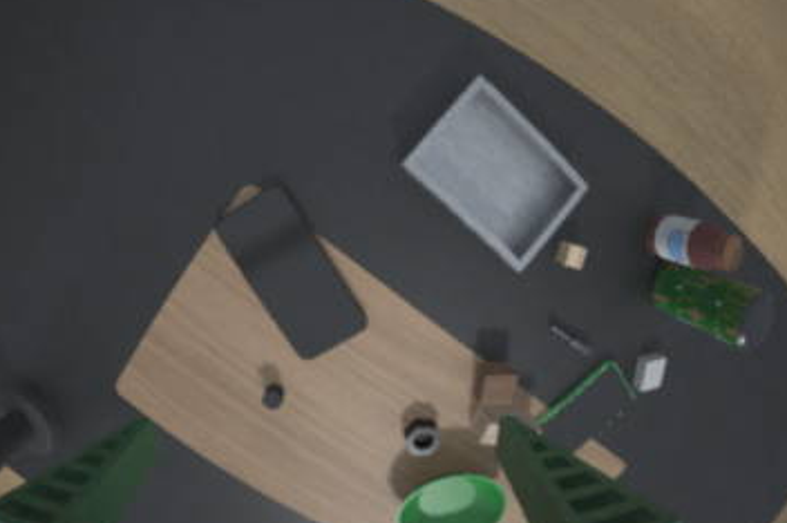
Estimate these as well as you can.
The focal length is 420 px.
### Estimate how much forward motion is left before the fingertips draw level with the spot at pixel (479, 428). Give it in cm. Leave out the unit.
21.7

### Along the tool's pointing axis, how far past the tip is the plug at (573, 340)? Give it in cm. Leave out the unit.
23.0

### Please say if the spot at pixel (513, 94) is on the left or right of the tool.
right

### What lateral correction lines the TCP up with the tray at (495, 173)? Give it in cm. Leave out the unit. Count right as positive.
13.1

### Quick check: fingertips to the tray at (495, 173), along the approach axis, how far? Give it in cm. Leave out the unit.
23.5

### Compared with the jaws, is the phone at (291, 273) on the left or the right?
left

### How far is the nut at (421, 443) from my fingertips? Give it in cm. Leave out the unit.
30.2

